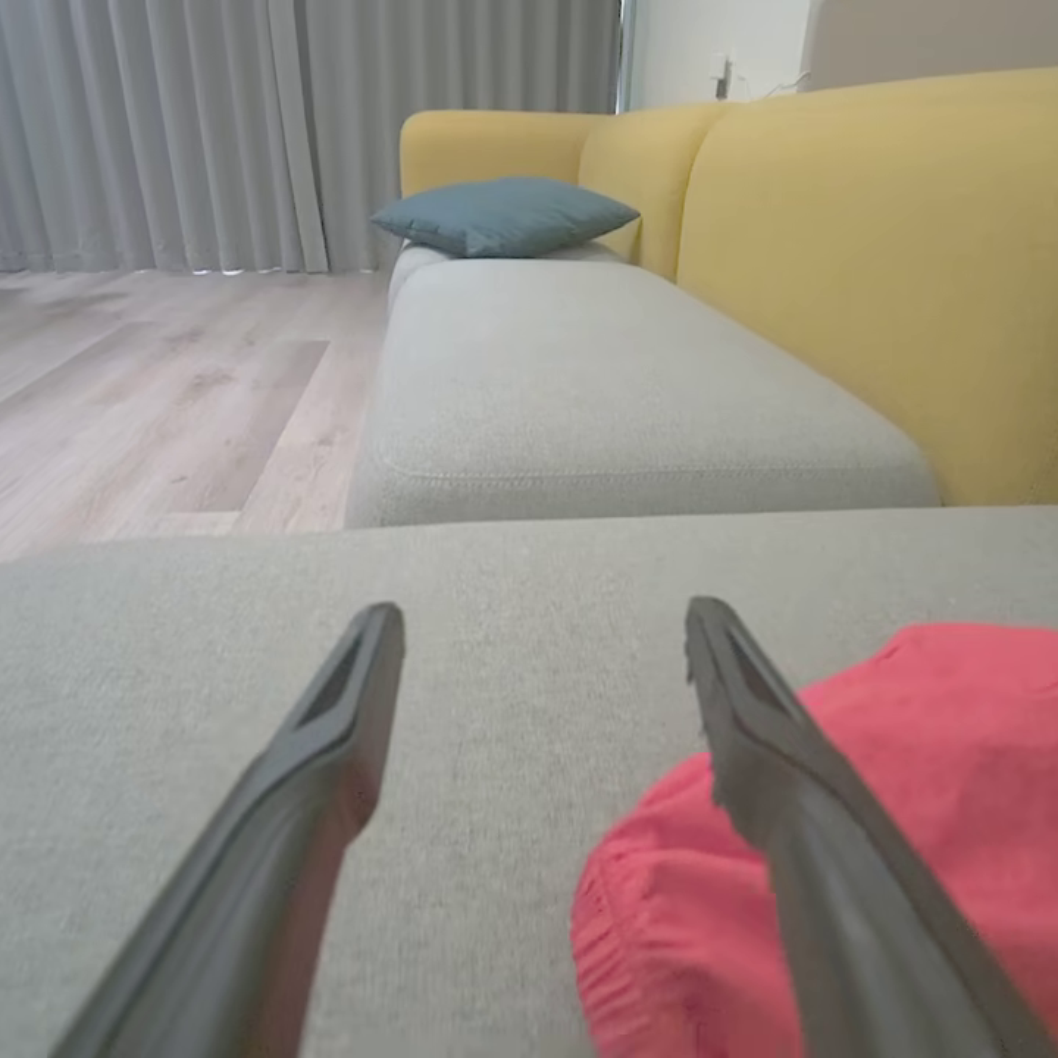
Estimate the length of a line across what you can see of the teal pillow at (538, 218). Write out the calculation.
Physical size: about 65.4 cm
Edges: (372, 218), (637, 218)
Apparent size = 637 - 372 = 265 px
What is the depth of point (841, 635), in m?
0.339
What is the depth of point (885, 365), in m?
0.821
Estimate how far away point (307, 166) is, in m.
3.251
